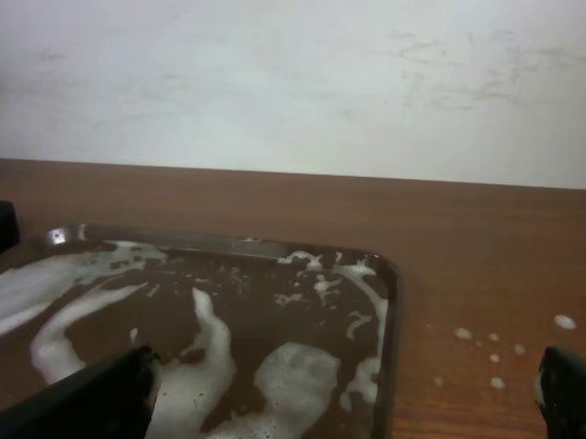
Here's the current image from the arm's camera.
**Question:** Depth estimate for the wide tray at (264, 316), please. I need it in metres.
**Answer:** 0.349

**Question:** Side offset from my fingertips to the wide tray? I need it in metres. Count right as positive.
**Answer:** -0.073

